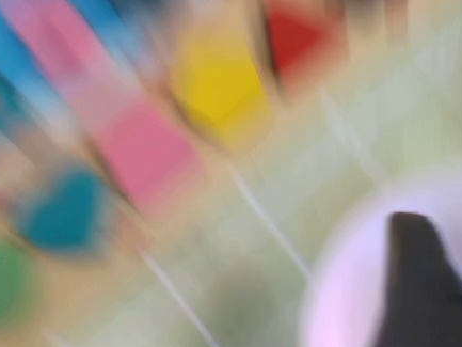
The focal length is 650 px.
Side to side, the width of the teal heart at (61,220) is about 32 mm.
The distance between the camera and the teal heart at (61,220) comes out to 259 mm.
